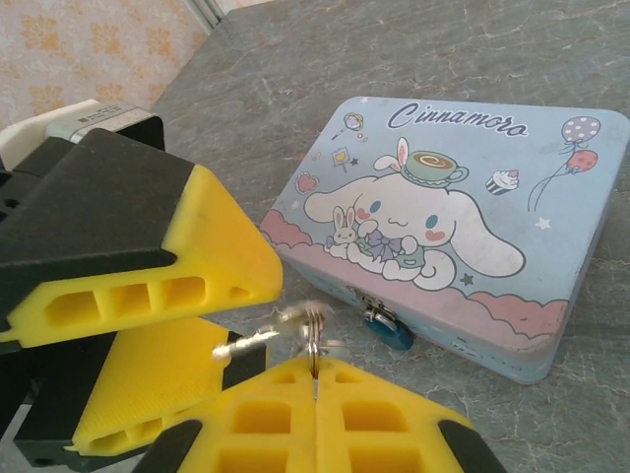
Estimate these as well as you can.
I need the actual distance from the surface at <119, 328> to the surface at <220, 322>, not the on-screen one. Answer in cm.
24.4 cm
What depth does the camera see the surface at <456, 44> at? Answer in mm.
375 mm
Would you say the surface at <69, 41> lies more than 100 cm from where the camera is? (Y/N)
N
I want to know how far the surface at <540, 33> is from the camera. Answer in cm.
33.3 cm
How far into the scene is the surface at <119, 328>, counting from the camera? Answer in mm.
90 mm
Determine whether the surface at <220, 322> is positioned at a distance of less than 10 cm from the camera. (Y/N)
N
